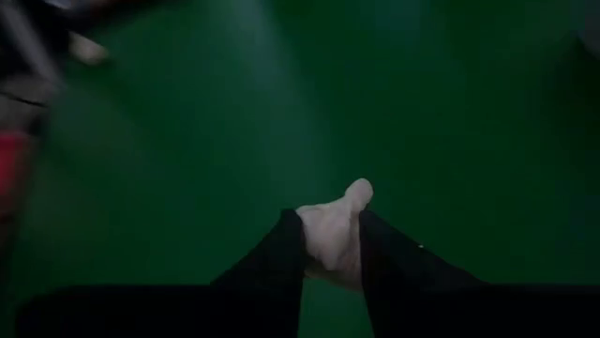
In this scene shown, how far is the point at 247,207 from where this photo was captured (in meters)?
0.23

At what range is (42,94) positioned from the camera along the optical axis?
42.3 centimetres

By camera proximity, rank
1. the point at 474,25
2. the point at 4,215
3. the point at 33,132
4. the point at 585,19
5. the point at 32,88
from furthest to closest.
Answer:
the point at 32,88 → the point at 33,132 → the point at 4,215 → the point at 474,25 → the point at 585,19

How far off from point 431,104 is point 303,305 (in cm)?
17.2

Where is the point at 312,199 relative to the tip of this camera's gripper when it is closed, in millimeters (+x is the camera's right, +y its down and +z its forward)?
(-3, 2, 113)

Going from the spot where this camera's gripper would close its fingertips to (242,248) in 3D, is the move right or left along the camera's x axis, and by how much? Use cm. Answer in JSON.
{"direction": "left", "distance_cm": 5.4}

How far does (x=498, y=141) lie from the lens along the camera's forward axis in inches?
7.99

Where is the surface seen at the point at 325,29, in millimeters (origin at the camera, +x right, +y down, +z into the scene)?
(24, -145, 311)

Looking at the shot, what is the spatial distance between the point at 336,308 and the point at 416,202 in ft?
0.28

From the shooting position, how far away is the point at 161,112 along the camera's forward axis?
32.4 cm

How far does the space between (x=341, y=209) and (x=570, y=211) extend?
0.15 metres

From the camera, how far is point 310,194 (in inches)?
8.84

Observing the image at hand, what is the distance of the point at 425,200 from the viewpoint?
19.8 cm

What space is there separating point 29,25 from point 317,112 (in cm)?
48.7

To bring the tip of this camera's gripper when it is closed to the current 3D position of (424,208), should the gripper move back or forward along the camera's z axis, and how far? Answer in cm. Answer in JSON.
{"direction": "forward", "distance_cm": 8.6}

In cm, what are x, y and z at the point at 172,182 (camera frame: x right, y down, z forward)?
(-11.6, 1.0, 27.0)

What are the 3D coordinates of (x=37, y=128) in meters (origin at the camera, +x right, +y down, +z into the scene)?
(-0.337, -0.054, 0.383)

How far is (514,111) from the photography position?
0.688 feet

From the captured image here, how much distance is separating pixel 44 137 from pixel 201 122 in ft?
0.74

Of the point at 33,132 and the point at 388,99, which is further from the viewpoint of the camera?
the point at 33,132

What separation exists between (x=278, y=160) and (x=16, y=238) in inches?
10.83

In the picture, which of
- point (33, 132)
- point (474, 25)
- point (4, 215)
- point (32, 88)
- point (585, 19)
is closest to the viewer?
point (585, 19)

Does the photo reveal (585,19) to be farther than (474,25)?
No

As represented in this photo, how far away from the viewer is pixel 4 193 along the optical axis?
336mm

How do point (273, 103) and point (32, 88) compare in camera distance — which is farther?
point (32, 88)

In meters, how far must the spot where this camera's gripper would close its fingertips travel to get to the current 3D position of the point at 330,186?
0.12

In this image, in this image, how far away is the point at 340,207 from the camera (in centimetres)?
10.8
